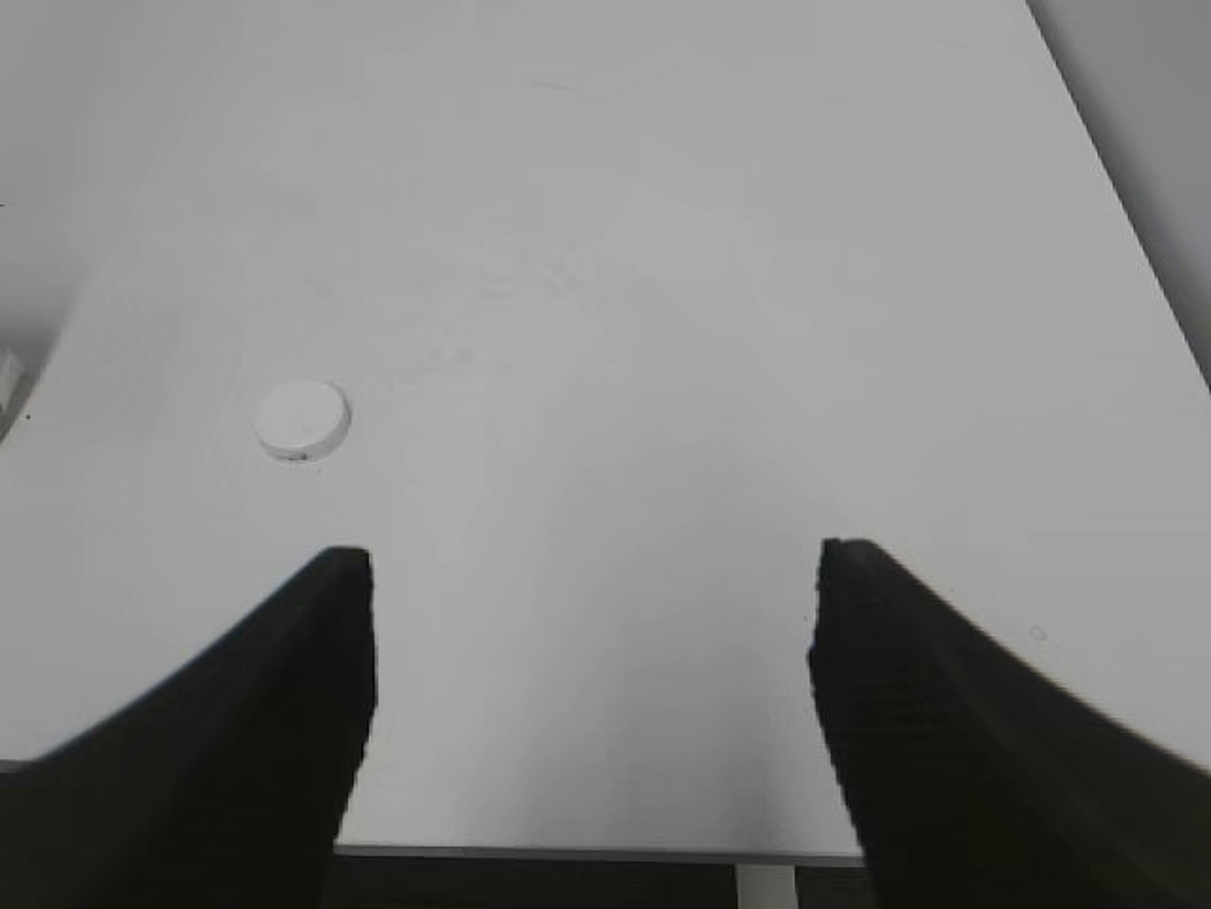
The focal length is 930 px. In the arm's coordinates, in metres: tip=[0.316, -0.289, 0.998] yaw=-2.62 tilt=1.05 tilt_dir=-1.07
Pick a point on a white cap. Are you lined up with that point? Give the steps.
White cap: pixel (305, 415)
Where the gripper would land if it went straight down: (570, 902)
Offset right in the image ≈ -0.116 m
Offset up in the image ≈ 0.194 m
Image right, in the arm's axes = (cos(yaw), sin(yaw)) = (cos(-2.62), sin(-2.62)) = (-0.867, -0.498)
Image up, in the arm's axes = (-sin(yaw), cos(yaw)) = (0.498, -0.867)
Move = offset right · image right + offset up · image up = -0.116 · (-0.867, -0.498) + 0.194 · (0.498, -0.867) = (0.197, -0.110) m
New position = tip + move = (0.316, -0.289) + (0.197, -0.110) = (0.513, -0.399) m
Length of the move = √(0.197² + (-0.110)²) = 0.226 m
Lined up (within 0.02 m)? 0.226 ≥ 0.02, so no
